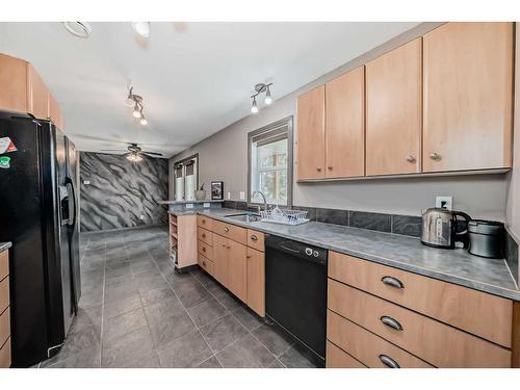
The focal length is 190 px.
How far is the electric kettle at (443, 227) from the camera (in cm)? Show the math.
Edges: (421, 220), (471, 220)
Actual span ≈ 27.6 cm
Span in the image = 471 − 421 = 50 px
Depth = focal length × actual span ÷ span in the image = 190 × 27.6 ÷ 50 = 104.9 cm
